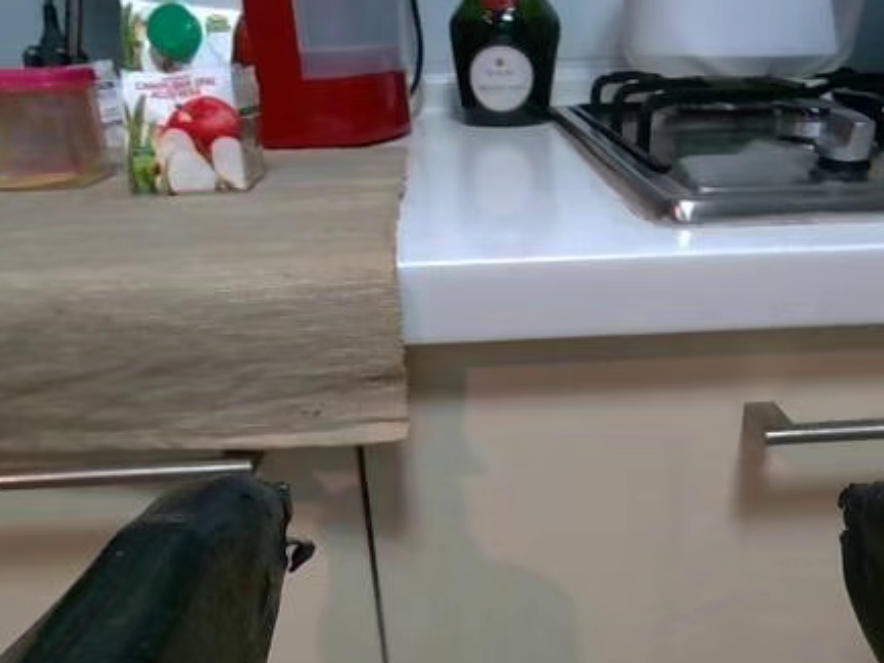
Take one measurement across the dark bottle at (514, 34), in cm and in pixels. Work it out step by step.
Real size ≈ 9.4 cm
Endpoints: (450, 34), (560, 34)
Size in pixels = 560 − 450 = 110 px
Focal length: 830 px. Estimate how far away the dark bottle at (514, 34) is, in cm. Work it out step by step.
Depth = focal length × real size / size in pixels = 830 × 9.4 / 110 = 70.9 cm
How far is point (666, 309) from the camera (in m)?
0.34
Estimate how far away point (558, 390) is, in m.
0.37
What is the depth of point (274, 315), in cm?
32.3
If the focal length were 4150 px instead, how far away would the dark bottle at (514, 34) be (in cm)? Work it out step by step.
Depth = focal length × real size / size in pixels = 4150 × 9.4 / 110 = 354.6 cm
